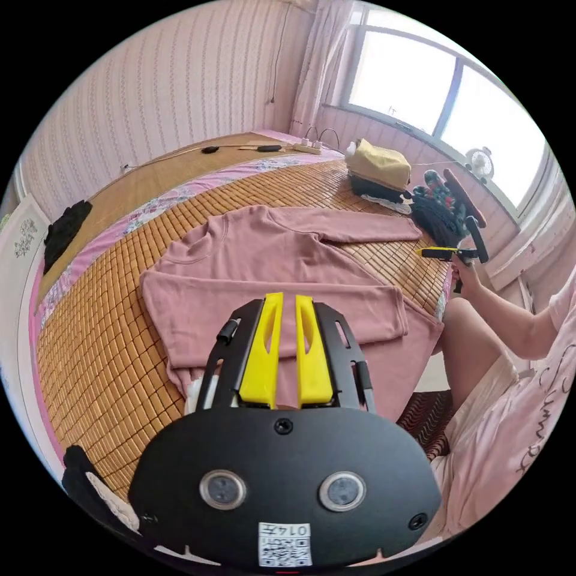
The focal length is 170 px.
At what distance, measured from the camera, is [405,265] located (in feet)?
1.319

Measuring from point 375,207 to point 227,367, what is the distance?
2.225 feet

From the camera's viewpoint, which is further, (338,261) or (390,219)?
(390,219)

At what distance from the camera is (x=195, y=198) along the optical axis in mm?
464

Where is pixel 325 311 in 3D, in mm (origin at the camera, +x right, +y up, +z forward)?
(22, -12, 104)

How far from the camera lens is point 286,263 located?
1.161 feet

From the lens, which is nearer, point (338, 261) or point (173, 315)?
point (173, 315)

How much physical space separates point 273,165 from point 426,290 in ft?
2.528

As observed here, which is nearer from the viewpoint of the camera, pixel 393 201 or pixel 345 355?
pixel 345 355

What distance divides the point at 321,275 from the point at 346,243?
0.133m

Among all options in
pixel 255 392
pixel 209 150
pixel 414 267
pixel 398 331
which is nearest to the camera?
pixel 255 392

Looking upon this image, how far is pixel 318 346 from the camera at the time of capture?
82 mm

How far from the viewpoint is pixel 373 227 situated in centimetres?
45.5

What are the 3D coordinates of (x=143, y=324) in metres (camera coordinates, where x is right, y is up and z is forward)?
(-0.290, -0.061, 0.252)

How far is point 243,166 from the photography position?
61.1cm

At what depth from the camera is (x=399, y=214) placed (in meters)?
0.541

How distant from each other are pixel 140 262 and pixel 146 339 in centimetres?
21.5

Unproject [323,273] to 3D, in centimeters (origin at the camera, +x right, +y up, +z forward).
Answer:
(6.9, 4.2, 34.6)

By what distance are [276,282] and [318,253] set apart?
4.72 inches

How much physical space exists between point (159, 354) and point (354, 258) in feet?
1.455

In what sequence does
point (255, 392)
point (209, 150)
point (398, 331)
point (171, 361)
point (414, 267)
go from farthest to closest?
point (209, 150)
point (414, 267)
point (398, 331)
point (171, 361)
point (255, 392)

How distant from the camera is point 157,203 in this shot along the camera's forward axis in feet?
1.490

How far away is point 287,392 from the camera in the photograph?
0.752 feet
